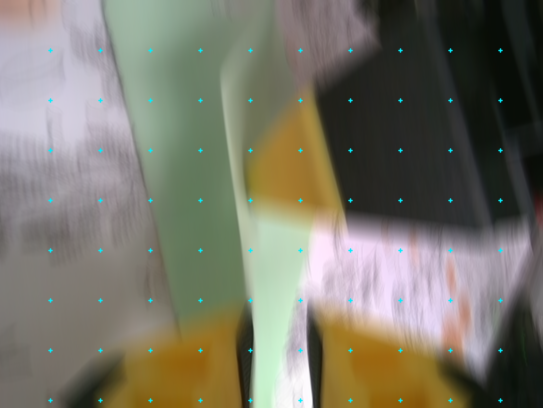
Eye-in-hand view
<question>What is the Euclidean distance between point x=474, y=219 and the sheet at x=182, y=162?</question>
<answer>around 102 millimetres</answer>
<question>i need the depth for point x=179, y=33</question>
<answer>around 142 millimetres</answer>
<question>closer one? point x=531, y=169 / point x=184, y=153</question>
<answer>point x=531, y=169</answer>
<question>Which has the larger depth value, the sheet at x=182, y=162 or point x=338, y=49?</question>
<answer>point x=338, y=49</answer>
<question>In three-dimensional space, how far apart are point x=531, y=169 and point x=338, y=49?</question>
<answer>around 162 millimetres</answer>
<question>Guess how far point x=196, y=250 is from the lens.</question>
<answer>around 129 millimetres</answer>
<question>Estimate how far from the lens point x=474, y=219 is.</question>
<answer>around 76 millimetres</answer>
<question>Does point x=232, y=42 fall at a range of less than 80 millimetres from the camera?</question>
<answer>no</answer>
